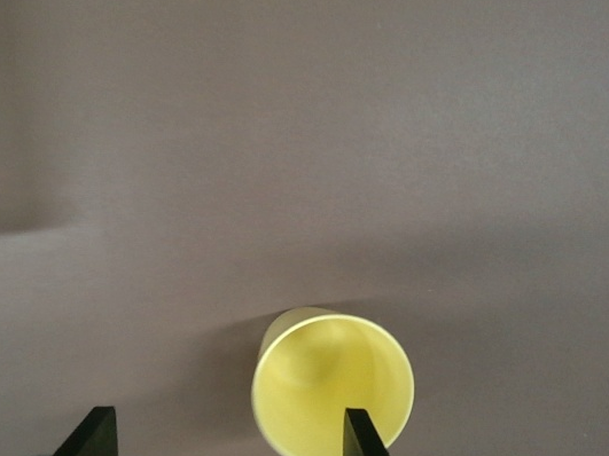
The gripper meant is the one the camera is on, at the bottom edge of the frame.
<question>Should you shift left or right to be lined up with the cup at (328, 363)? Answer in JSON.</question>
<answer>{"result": "right"}</answer>
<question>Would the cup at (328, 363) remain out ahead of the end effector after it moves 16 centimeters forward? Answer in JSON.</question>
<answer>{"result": false}</answer>
